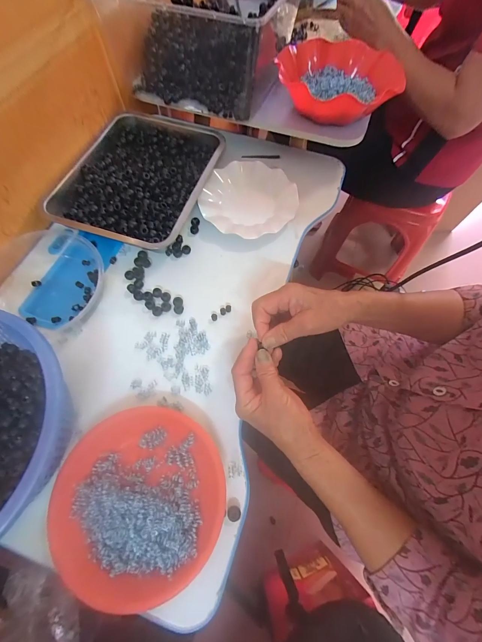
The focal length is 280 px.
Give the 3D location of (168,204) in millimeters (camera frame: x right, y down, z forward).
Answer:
(-130, -210, 498)

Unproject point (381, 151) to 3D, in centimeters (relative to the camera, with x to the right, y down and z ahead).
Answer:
(36.2, -43.7, 70.9)

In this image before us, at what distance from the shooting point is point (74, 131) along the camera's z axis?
0.494 metres

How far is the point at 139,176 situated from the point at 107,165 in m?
0.075

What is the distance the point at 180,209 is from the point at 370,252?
113.7 centimetres

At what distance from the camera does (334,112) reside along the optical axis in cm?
48.3

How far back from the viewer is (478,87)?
507 millimetres

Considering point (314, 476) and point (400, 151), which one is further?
point (400, 151)

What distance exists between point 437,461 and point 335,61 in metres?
0.755

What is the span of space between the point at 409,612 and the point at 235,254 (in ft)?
1.592

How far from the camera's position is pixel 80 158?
506 mm

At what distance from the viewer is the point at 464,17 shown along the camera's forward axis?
1.738ft

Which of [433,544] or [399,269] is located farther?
[399,269]

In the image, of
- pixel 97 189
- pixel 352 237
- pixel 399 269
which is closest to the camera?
pixel 97 189

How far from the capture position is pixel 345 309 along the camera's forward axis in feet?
1.080

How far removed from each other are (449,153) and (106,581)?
3.241 ft

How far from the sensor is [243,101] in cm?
52.5

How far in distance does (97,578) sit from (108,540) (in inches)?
1.47

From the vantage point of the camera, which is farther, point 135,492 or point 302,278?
point 302,278

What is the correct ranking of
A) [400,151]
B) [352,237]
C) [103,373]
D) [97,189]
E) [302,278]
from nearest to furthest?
[103,373]
[97,189]
[400,151]
[302,278]
[352,237]

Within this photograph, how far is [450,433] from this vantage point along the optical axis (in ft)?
0.942

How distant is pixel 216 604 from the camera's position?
30.1cm

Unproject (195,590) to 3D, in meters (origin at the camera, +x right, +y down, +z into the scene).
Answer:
(-0.051, 0.303, 0.310)
